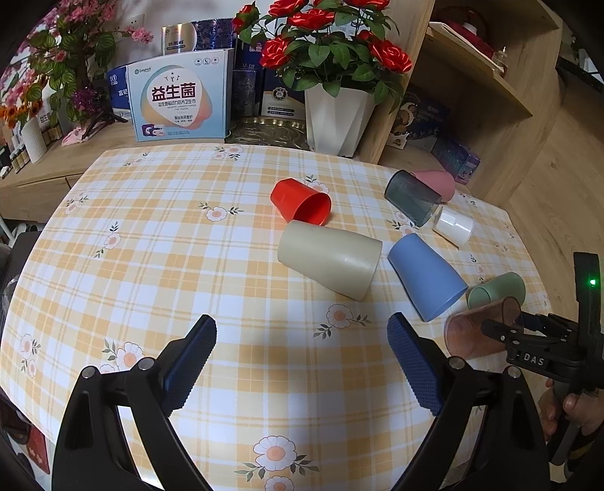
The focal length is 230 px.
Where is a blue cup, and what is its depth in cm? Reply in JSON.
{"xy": [433, 285], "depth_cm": 23.3}
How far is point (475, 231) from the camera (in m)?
0.427
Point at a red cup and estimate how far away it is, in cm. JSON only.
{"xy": [296, 201], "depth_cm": 28.1}
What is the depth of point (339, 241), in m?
0.238
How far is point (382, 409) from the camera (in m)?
0.192
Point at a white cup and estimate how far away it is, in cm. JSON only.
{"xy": [453, 226], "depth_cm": 34.4}
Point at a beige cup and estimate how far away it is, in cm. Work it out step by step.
Location: (340, 260)
Edges: (280, 239), (374, 272)
Apparent size = √((374 - 280)² + (272 - 239)²) = 100 px
Actual size ≈ 10.4 cm
Distance from the camera = focal length · actual size / apparent size = 230 · 10.4 / 100 = 23.9 cm
